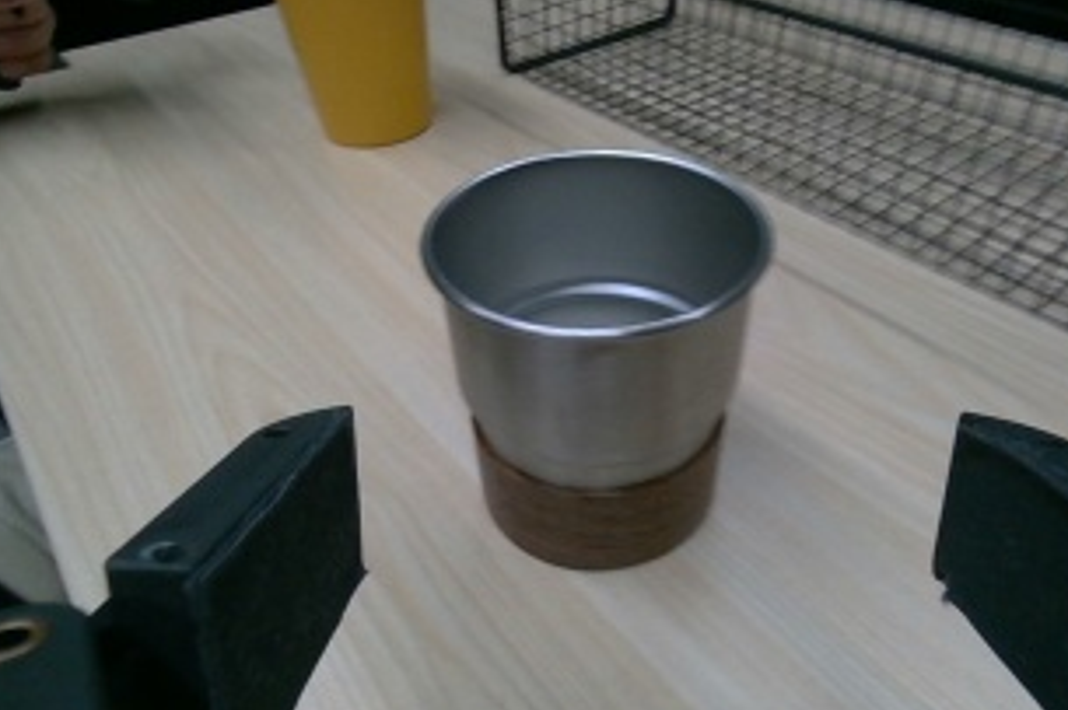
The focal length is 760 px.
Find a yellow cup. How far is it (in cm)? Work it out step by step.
Location: (355, 12)
Edge pixels: (300, 60), (426, 53)
Size in the image = sqrt((426 - 300)^2 + (60 - 53)^2) = 126 px
Real size ≈ 6.1 cm
Depth = focal length * real size / size in the image = 760 * 6.1 / 126 = 36.8 cm
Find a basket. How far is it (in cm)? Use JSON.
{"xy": [1062, 145], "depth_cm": 37.9}
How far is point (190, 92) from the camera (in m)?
0.466
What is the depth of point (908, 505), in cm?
21.7
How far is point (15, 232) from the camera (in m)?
0.345
